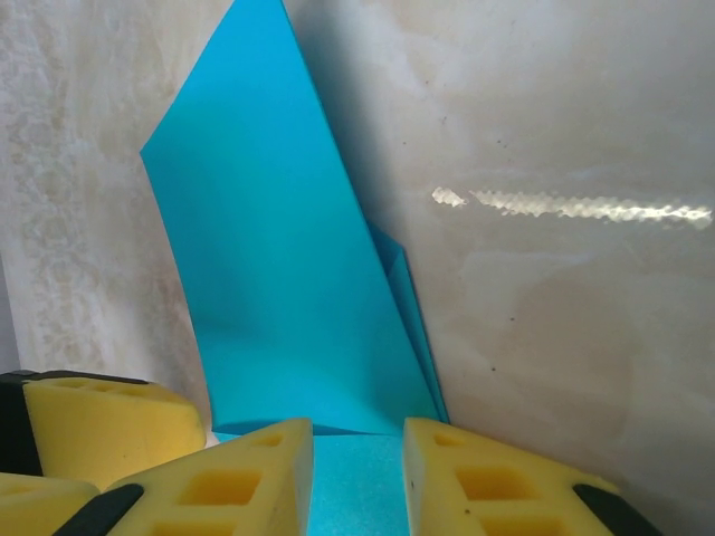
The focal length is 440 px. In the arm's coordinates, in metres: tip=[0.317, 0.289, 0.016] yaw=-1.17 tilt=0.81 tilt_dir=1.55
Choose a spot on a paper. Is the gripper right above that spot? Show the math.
Paper: pixel (302, 335)
Spot straight below the gripper: (381, 427)
Offset right in the image ≈ -0.024 m
Offset up in the image ≈ 0.017 m
Image right, in the arm's axes = (cos(yaw), sin(yaw)) = (cos(-1.17), sin(-1.17)) = (0.390, -0.921)
Image up, in the arm's axes = (-sin(yaw), cos(yaw)) = (0.921, 0.390)
Move = offset right · image right + offset up · image up = -0.024 · (0.390, -0.921) + 0.017 · (0.921, 0.390) = (0.006, 0.029) m
Target = tip + move = (0.317, 0.289) + (0.006, 0.029) = (0.323, 0.318) m
Distance to move = √(0.006² + 0.029²) = 0.030 m
Lined up (within 0.02 m)? 0.030 ≥ 0.02, so no
